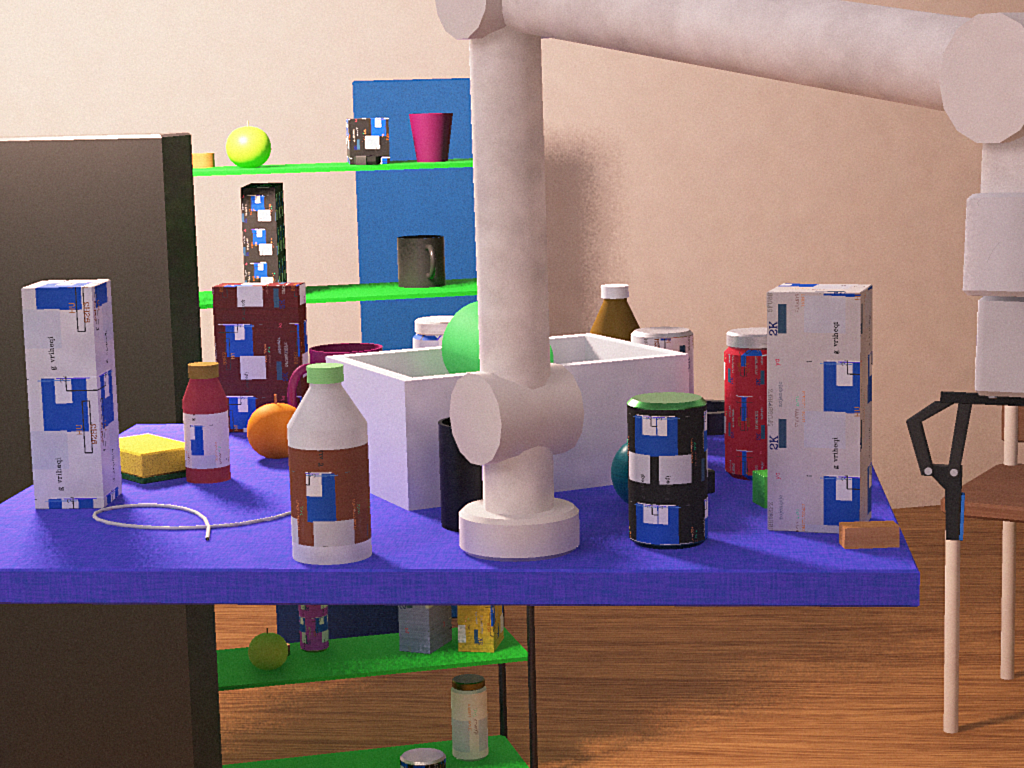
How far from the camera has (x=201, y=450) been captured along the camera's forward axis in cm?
187.8

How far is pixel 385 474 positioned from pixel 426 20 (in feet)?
11.477

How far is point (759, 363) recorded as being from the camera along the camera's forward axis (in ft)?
5.935

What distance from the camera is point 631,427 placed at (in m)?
1.566

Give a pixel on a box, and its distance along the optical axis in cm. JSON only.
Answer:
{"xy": [819, 406], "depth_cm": 159.3}

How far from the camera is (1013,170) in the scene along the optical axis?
1.108 meters

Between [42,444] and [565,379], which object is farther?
[42,444]

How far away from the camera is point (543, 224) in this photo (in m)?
1.533

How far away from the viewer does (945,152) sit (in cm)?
554.0

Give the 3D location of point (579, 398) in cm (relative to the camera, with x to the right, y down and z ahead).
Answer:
(5.5, 1.2, 155.6)

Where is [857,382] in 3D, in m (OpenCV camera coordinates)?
(0.287, -0.001, 1.580)

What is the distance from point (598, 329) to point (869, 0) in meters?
3.622

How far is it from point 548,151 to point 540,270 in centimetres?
375.6

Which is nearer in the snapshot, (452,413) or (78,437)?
(452,413)

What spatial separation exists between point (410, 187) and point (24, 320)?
2719 millimetres

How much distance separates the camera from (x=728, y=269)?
213.54 inches

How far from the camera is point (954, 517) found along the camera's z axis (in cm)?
114.2

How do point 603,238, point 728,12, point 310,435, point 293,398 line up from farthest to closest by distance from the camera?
point 603,238 → point 293,398 → point 310,435 → point 728,12
